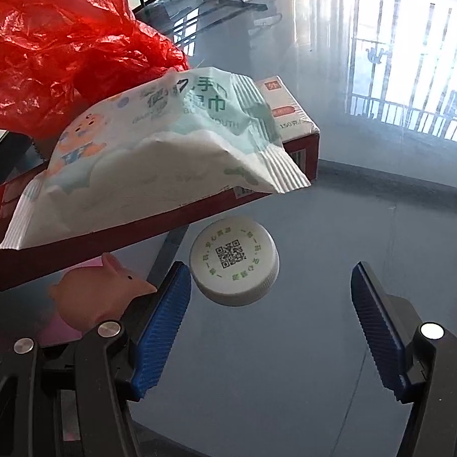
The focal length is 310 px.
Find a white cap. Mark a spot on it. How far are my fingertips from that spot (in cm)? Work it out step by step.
Where the fingertips would meet: pixel (272, 282), depth ≈ 12.9 cm
White cap: pixel (234, 266), depth ≈ 12.5 cm
Forward = object depth - fingertip depth = 12.5 - 12.9 = -0.4 cm
Right of the fingertips ≈ -1.6 cm
Down from the fingertips ≈ -0.8 cm
Total distance = √(forward² + right² + down²) = √((-0.4)² + (-1.6)² + (-0.8)²) = 1.8 cm
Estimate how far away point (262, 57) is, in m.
0.252
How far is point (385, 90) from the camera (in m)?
0.211
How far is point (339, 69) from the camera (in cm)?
23.1
